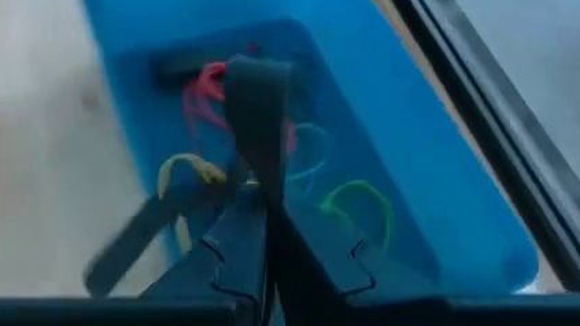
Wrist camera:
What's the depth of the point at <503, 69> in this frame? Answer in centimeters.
177.9 centimeters

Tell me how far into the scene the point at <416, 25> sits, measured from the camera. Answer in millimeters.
404 millimeters

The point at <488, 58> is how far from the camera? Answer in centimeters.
178.3 centimeters

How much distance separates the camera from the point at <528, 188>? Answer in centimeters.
35.1 centimeters

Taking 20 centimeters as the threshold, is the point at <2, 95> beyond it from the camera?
Yes

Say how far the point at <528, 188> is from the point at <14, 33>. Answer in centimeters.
38.8 centimeters

